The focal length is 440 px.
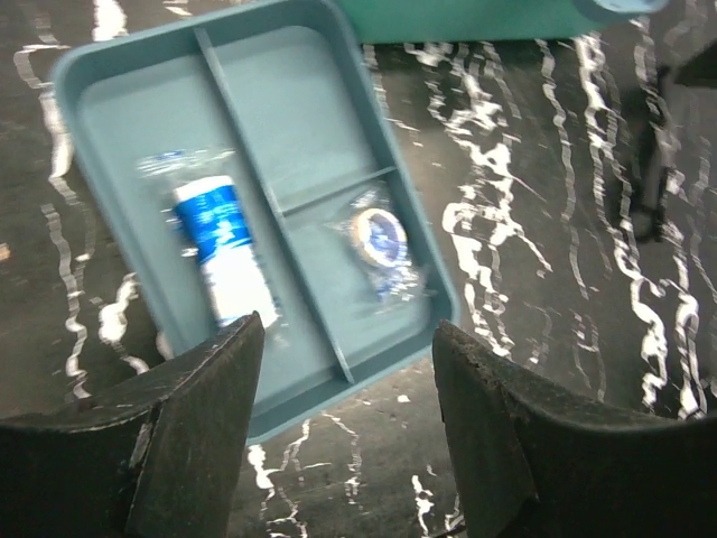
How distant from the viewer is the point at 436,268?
26.1 cm

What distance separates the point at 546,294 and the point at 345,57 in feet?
0.687

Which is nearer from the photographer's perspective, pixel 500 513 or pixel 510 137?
pixel 500 513

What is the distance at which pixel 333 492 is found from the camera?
0.271 meters

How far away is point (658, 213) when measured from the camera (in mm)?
344

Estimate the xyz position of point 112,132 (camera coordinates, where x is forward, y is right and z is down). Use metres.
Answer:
(0.233, -0.127, -0.075)

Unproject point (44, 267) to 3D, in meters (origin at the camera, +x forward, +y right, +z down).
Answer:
(0.226, -0.159, -0.002)

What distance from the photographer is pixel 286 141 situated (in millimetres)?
260

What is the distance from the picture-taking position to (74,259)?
0.754ft

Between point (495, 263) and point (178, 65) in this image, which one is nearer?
point (178, 65)

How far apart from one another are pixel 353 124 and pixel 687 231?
0.290 meters

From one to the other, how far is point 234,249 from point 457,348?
0.145 metres

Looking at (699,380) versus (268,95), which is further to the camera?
(699,380)

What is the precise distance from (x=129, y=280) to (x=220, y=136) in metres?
0.095

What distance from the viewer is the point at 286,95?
10.21 inches

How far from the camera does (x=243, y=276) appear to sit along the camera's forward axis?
0.229 m

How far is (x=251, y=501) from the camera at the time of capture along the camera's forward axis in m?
0.257
